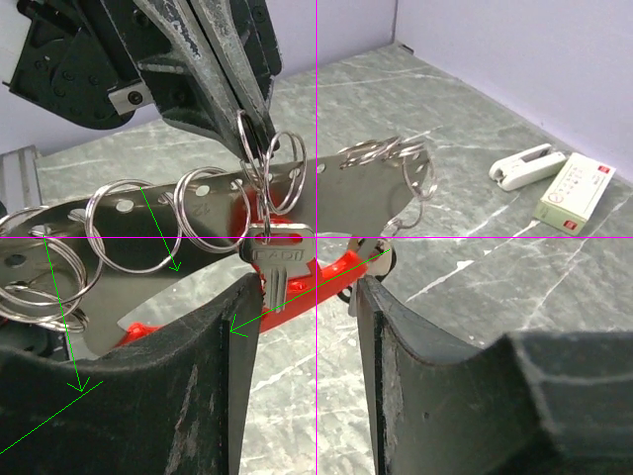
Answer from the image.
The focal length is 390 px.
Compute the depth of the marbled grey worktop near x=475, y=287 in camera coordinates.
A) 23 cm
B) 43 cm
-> B) 43 cm
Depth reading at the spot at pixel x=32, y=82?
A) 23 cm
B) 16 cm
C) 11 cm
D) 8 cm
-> A) 23 cm
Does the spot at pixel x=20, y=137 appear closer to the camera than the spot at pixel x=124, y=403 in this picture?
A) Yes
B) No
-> B) No
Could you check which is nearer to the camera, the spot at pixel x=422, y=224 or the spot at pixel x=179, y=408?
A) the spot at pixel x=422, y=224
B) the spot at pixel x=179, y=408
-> B) the spot at pixel x=179, y=408
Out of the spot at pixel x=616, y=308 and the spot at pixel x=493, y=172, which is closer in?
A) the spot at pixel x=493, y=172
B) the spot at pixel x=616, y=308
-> B) the spot at pixel x=616, y=308
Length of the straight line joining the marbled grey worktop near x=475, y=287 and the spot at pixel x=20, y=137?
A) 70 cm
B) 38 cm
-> A) 70 cm
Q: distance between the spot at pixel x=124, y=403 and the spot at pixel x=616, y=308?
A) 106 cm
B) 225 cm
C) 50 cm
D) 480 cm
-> C) 50 cm
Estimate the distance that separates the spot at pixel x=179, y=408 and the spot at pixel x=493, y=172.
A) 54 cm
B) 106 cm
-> A) 54 cm
